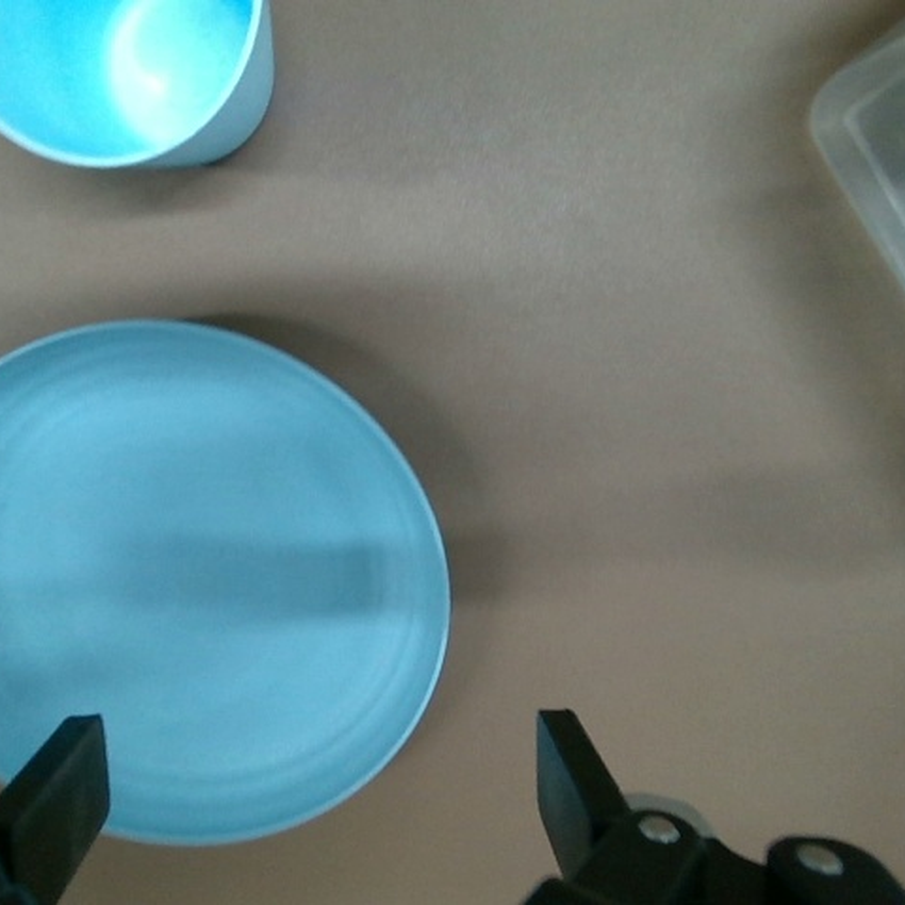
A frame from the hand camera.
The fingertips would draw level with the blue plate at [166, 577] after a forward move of 11.8 cm.
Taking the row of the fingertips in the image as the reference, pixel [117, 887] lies below it.
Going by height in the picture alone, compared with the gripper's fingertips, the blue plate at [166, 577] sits higher.
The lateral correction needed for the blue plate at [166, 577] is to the left.
